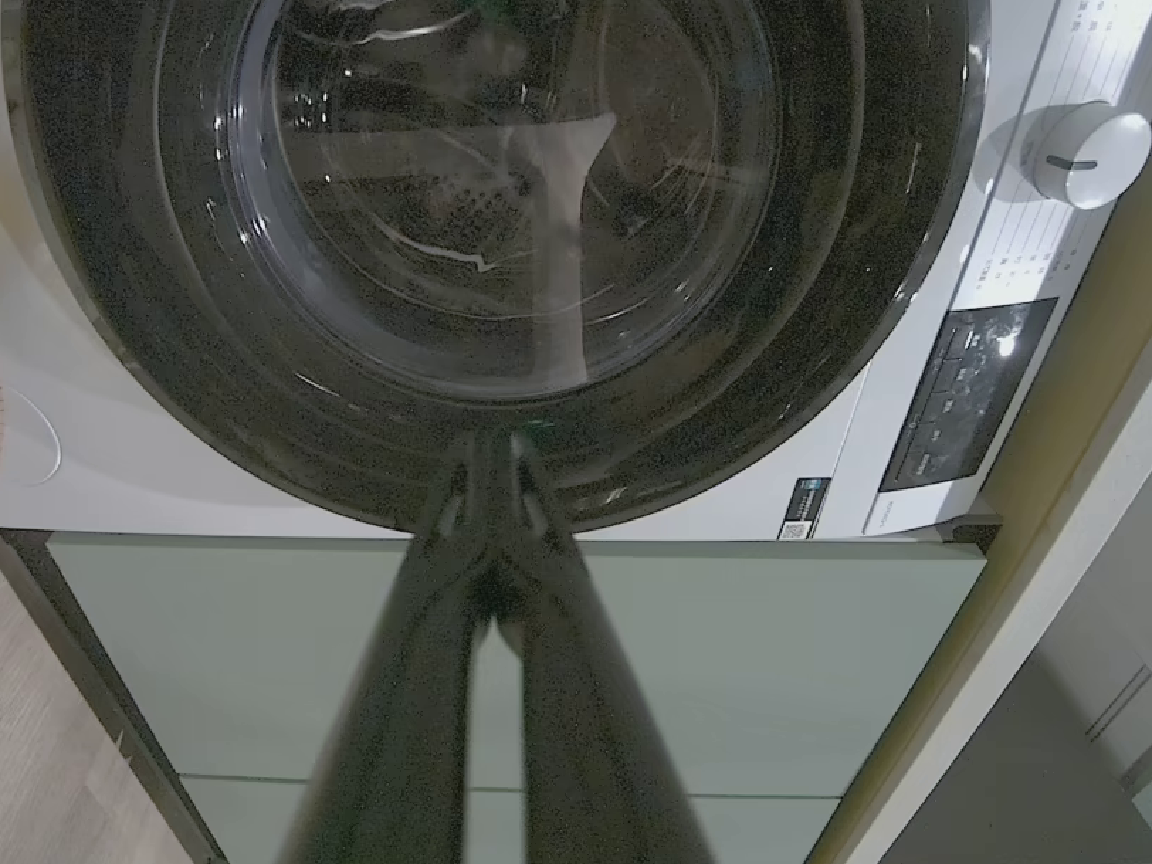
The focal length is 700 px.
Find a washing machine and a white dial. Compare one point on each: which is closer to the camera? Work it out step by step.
Washing machine: at (613, 155), depth ≈ 40.7 cm
White dial: at (1093, 151), depth ≈ 33.5 cm
Comparison: 33.5 < 40.7
Closer to the camera: white dial
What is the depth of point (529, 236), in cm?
43.6
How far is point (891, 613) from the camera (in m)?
0.57
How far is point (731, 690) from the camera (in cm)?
65.5
